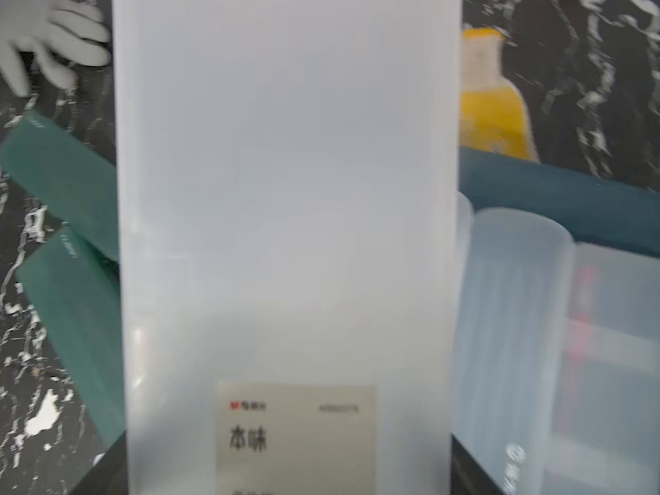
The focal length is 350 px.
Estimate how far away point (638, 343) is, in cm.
24.6
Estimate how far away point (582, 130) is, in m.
0.314
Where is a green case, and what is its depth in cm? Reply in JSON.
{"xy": [47, 160], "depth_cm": 36.2}
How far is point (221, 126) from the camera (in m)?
0.068
